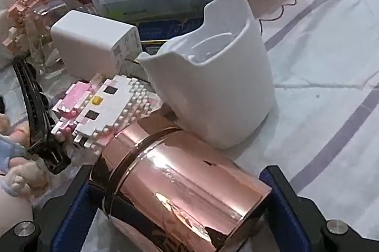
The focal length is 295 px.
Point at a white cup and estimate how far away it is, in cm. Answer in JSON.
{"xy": [216, 85], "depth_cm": 10.9}
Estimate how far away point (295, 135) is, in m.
0.127
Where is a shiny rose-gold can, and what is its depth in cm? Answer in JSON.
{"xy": [184, 193], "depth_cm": 8.7}
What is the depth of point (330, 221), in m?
0.073
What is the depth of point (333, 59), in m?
0.147
